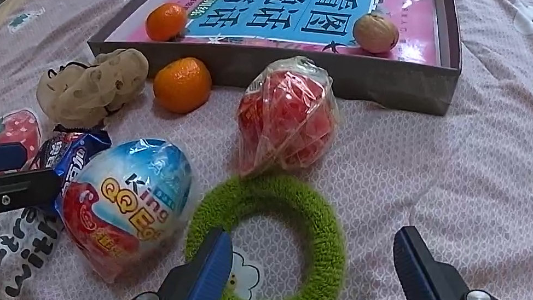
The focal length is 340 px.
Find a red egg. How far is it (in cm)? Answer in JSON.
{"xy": [289, 117], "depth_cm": 14.3}
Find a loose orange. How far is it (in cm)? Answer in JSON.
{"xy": [183, 85], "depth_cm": 20.5}
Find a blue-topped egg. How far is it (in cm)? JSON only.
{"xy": [127, 202], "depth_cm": 12.3}
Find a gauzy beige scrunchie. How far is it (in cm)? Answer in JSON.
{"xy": [92, 87], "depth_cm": 18.2}
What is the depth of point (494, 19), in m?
0.286
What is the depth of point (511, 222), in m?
0.155
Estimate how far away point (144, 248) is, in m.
0.132
